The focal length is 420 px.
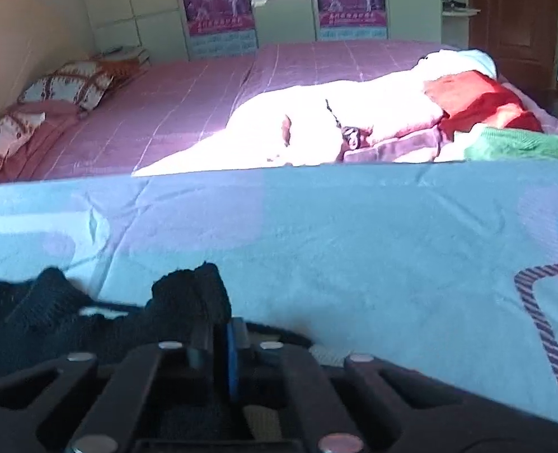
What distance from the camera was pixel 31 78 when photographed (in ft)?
5.15

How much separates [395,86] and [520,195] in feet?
3.23

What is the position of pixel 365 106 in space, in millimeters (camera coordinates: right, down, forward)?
(227, -304, 1021)

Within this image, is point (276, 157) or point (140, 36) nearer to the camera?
point (276, 157)

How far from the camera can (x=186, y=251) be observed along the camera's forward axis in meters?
0.25

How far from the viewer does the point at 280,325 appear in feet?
0.66

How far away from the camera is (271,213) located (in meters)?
0.28

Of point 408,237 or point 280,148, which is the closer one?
point 408,237

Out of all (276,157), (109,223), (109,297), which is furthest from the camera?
(276,157)

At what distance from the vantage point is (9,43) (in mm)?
1393

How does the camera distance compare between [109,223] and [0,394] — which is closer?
[0,394]

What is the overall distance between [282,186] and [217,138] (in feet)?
2.57

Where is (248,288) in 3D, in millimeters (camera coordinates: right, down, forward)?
(-16, 33, 223)

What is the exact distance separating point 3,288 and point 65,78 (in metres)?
1.53

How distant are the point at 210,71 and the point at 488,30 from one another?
221.5 centimetres

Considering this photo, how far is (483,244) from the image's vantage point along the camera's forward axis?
0.23 meters

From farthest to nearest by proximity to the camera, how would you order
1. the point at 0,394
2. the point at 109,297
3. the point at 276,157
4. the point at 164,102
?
the point at 164,102
the point at 276,157
the point at 109,297
the point at 0,394

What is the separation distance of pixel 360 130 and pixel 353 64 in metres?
0.65

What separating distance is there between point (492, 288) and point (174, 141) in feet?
3.31

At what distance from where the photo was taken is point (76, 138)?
1202 millimetres

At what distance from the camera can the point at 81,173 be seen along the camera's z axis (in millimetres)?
998

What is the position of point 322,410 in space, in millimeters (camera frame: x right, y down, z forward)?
(9, 33, 69)

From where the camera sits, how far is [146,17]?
2118 mm
